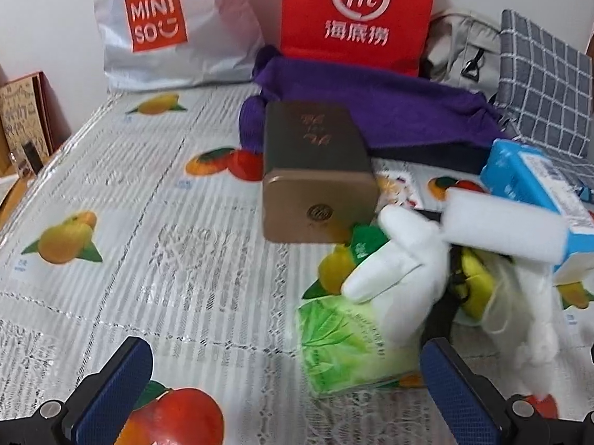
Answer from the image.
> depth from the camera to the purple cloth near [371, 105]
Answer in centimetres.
41.1
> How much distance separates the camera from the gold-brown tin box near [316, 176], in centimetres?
20.6
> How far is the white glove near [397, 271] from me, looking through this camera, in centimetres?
17.4
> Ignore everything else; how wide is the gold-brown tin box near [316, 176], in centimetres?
7.5
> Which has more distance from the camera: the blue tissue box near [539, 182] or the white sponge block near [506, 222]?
blue tissue box
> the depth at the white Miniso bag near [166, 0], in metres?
0.292
